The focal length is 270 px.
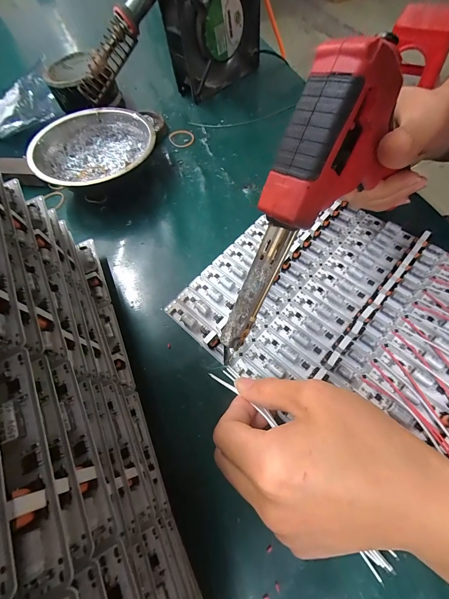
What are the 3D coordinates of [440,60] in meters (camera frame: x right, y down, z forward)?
(0.927, -1.022, 1.153)

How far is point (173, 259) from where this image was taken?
25.4 cm

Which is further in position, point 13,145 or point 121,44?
point 13,145

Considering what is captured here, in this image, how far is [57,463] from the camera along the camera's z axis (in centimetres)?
9.7

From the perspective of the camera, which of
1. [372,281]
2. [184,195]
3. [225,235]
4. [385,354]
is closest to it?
[385,354]

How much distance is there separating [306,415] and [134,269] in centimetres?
19.4

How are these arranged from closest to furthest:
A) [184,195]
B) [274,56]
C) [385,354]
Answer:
[385,354], [184,195], [274,56]

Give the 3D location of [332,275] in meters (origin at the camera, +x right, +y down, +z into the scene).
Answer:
(0.091, -0.020, 0.228)

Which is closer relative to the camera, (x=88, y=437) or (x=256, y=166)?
(x=88, y=437)

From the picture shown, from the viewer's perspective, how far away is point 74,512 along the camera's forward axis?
0.091 m

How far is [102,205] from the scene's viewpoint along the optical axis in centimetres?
29.7

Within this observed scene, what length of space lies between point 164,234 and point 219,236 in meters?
0.055

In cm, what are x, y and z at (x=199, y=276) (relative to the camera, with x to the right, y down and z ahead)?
(-2.2, -2.0, 24.0)

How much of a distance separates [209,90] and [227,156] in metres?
0.135

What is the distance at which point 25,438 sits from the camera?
0.088 m

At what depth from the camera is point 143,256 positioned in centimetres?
25.8

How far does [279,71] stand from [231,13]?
0.096 meters

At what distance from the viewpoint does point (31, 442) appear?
0.088 m

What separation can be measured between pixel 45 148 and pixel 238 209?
0.747 feet

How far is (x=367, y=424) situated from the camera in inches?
4.84

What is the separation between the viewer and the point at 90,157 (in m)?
0.321

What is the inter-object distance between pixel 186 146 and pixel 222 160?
0.179 ft

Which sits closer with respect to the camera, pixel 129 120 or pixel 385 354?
pixel 385 354
